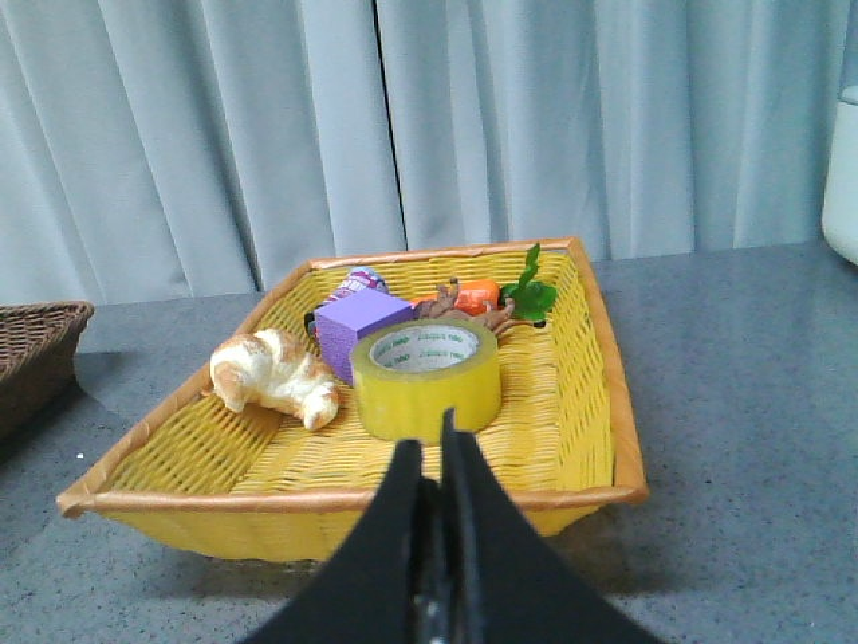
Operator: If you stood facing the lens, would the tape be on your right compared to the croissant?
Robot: no
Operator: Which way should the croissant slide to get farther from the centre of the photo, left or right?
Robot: left
